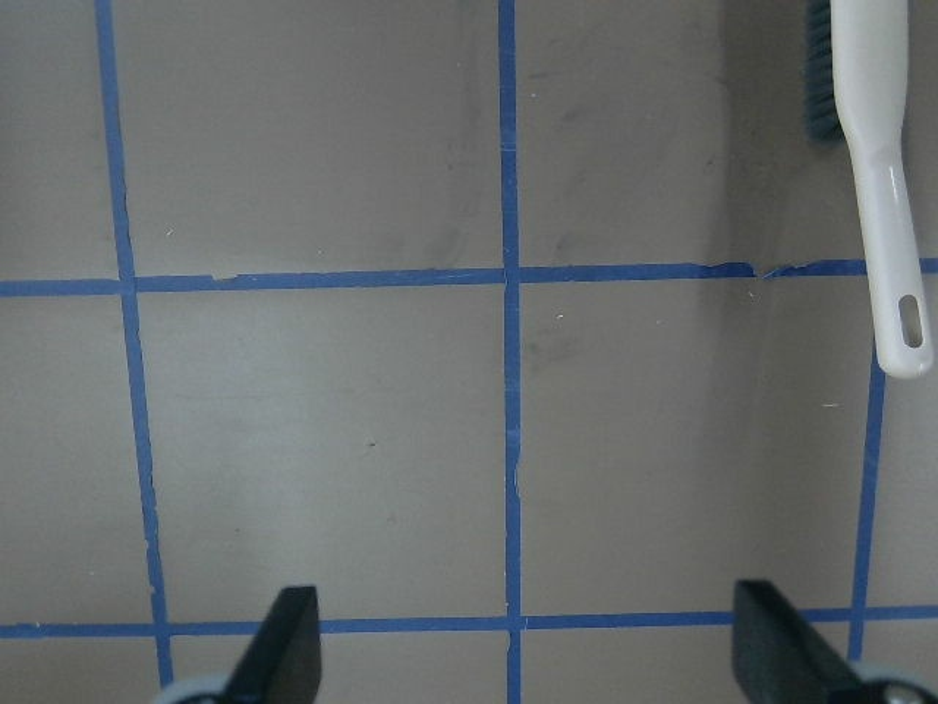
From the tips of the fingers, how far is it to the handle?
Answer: 30.6 centimetres.
